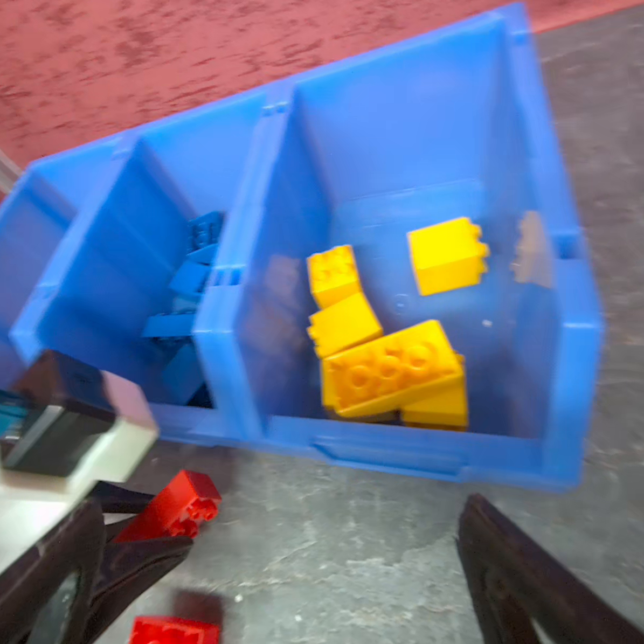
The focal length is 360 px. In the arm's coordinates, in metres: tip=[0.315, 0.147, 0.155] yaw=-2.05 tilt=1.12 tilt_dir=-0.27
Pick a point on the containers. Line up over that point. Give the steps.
Containers: pixel (381, 454)
Going straight down, the gripper lands at: (378, 561)
Offset right in the picture ≈ 0.017 m
Offset up in the picture ≈ 0.039 m
Picture right, in the arm's axes = (cos(yaw), sin(yaw)) = (cos(-2.05), sin(-2.05)) = (-0.461, -0.887)
Picture up, in the arm's axes = (-sin(yaw), cos(yaw)) = (0.887, -0.461)
Move = offset right × picture right + offset up × picture up = 0.017 × (-0.461, -0.887) + 0.039 × (0.887, -0.461) = (0.027, -0.033) m
Target = tip + move = (0.315, 0.147) + (0.027, -0.033) = (0.342, 0.114) m
Distance to move = √(0.027² + (-0.033)²) = 0.043 m
Lined up before moving (within 0.02 m)? 0.043 ≥ 0.02, so no
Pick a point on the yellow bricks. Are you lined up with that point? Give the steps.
Yellow bricks: pixel (392, 369)
Going straight down, the gripper lands at: (378, 561)
Offset right in the picture ≈ 0.030 m
Offset up in the picture ≈ 0.077 m
Picture right, in the arm's axes = (cos(yaw), sin(yaw)) = (cos(-2.05), sin(-2.05)) = (-0.461, -0.887)
Picture up, in the arm's axes = (-sin(yaw), cos(yaw)) = (0.887, -0.461)
Move = offset right × picture right + offset up × picture up = 0.030 × (-0.461, -0.887) + 0.077 × (0.887, -0.461) = (0.054, -0.062) m
Target = tip + move = (0.315, 0.147) + (0.054, -0.062) = (0.369, 0.085) m
Distance to move = √(0.054² + (-0.062)²) = 0.082 m
Lined up (within 0.02 m)? 0.082 ≥ 0.02, so no
